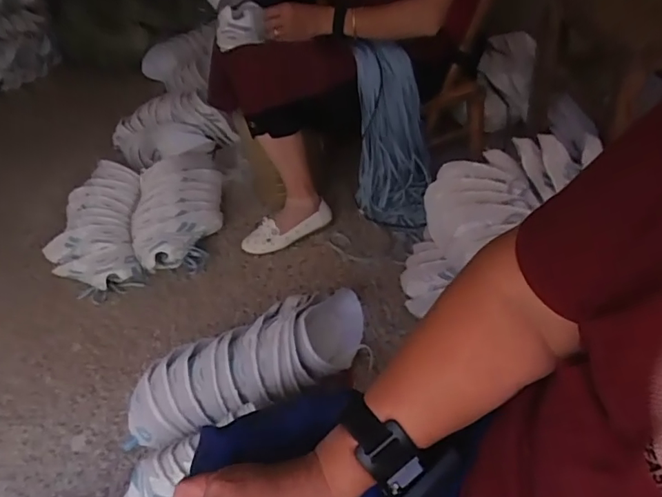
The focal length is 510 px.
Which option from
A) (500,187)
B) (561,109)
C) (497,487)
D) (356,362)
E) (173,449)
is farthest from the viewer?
(561,109)

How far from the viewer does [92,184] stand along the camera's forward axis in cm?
135.1

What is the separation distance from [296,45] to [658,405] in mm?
961

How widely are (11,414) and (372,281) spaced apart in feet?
2.614

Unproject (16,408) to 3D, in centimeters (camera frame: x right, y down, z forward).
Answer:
(-65.1, 33.0, 104.7)

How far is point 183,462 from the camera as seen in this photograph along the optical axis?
0.748 metres

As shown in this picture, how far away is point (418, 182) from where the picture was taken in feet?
4.103

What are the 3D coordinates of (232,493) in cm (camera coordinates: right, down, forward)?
(-6.5, 16.0, 33.1)

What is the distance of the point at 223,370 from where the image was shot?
881mm

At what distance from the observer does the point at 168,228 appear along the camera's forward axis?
1228mm

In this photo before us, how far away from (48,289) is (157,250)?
33.2cm

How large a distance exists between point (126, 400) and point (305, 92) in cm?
75.3

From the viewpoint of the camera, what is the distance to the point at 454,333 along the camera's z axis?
34.1 centimetres

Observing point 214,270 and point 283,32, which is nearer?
point 283,32

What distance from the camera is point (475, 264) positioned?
366 mm

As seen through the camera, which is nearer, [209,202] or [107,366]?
[107,366]

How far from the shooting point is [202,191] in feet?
4.410

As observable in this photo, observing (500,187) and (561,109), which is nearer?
(500,187)

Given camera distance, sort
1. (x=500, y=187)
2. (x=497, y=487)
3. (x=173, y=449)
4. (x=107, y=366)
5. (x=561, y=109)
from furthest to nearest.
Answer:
(x=561, y=109)
(x=107, y=366)
(x=500, y=187)
(x=173, y=449)
(x=497, y=487)

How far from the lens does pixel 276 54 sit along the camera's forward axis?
3.369 ft

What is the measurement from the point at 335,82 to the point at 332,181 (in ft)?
1.145

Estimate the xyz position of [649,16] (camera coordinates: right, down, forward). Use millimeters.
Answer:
(651, -472, 1033)

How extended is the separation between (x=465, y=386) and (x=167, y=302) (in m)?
0.986
